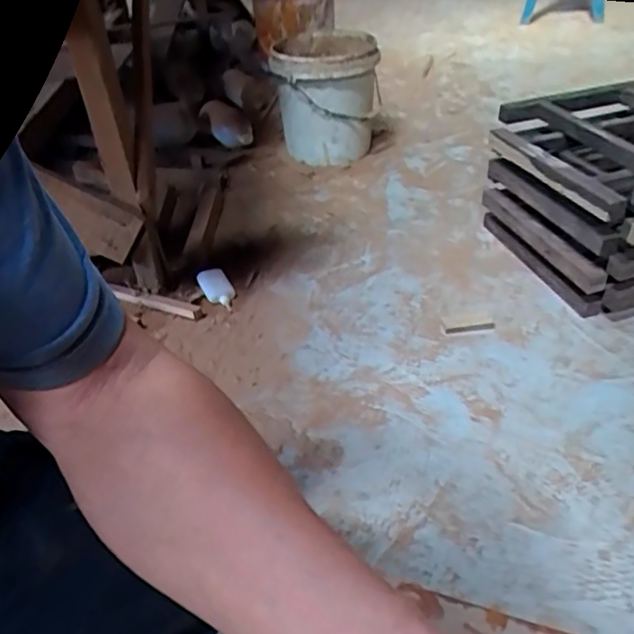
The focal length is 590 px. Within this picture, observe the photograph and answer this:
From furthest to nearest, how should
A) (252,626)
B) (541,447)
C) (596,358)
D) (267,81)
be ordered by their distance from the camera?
1. (267,81)
2. (596,358)
3. (541,447)
4. (252,626)

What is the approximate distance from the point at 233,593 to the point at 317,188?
3.841 ft

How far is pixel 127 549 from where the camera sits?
1.009 ft

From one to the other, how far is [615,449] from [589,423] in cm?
4.5

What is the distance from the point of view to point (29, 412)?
0.33 m

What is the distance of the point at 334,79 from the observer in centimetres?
128.9

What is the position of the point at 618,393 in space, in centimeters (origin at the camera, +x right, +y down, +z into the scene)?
(43.4, 11.1, 84.3)

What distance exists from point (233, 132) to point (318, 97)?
0.28m

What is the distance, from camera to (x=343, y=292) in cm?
105.7

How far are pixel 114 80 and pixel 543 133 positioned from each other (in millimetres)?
775

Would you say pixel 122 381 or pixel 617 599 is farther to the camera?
pixel 617 599

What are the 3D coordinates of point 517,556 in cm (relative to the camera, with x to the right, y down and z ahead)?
(22.7, 27.0, 66.2)

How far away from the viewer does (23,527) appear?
1.215 feet

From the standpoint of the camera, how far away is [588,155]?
1.01 m

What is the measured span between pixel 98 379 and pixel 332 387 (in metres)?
0.58

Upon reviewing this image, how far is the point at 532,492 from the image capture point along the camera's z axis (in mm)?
717

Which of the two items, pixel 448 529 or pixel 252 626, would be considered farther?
pixel 448 529

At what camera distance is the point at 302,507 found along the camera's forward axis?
12.00 inches

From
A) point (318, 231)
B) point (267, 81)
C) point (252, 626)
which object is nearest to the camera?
point (252, 626)

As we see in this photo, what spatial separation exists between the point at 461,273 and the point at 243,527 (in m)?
0.88

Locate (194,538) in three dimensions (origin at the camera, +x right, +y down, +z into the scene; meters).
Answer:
(-0.060, 0.109, 0.287)

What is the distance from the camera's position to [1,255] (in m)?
0.27
